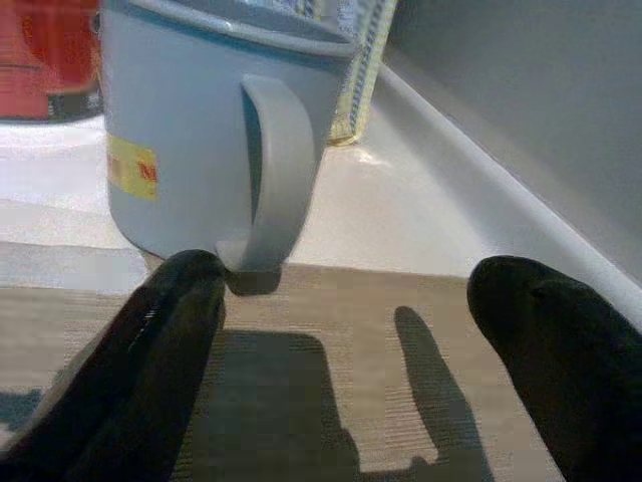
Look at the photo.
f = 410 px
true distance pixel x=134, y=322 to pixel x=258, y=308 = 65 mm
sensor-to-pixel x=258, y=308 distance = 129 mm
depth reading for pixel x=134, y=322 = 66 mm
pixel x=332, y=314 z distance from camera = 136 mm
